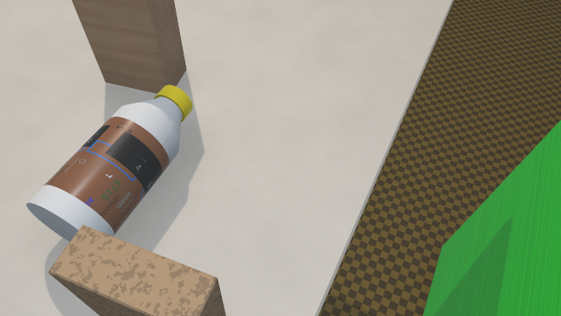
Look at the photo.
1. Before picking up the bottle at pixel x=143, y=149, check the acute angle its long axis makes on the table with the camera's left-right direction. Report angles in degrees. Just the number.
66
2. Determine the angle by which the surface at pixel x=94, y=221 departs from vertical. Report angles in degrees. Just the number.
32
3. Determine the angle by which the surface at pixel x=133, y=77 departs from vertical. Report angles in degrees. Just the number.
0
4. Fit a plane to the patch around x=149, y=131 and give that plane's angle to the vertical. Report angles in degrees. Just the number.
55
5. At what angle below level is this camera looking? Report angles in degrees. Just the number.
53
